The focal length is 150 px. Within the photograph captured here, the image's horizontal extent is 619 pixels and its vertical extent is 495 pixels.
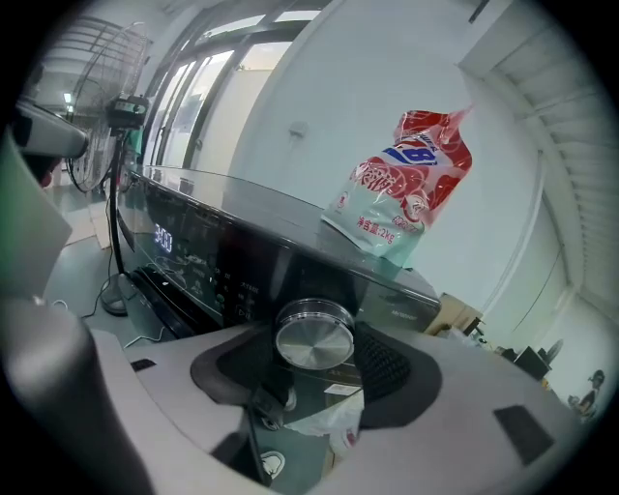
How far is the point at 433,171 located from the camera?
127mm

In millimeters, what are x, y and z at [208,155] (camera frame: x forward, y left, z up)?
(1266, 1154, 1053)

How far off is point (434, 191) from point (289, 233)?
166 millimetres

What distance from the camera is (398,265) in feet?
0.51

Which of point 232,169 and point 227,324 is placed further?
point 232,169

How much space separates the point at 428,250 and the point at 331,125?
999 millimetres

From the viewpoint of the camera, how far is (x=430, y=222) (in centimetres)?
14.5

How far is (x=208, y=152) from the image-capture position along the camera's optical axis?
49.45 inches

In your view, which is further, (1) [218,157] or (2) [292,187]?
(1) [218,157]

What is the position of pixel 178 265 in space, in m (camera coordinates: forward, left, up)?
(0.119, 0.136, -0.016)

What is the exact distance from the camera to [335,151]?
75.4 cm

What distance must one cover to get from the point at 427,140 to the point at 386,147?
743 millimetres

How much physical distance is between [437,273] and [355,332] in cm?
115.3

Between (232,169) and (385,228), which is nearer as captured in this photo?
(385,228)

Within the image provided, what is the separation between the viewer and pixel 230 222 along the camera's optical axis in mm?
100

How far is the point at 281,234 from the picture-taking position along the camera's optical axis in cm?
10.2

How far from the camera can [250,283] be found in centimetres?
10.9

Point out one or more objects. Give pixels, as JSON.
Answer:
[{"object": "lit display", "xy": [162, 238]}]
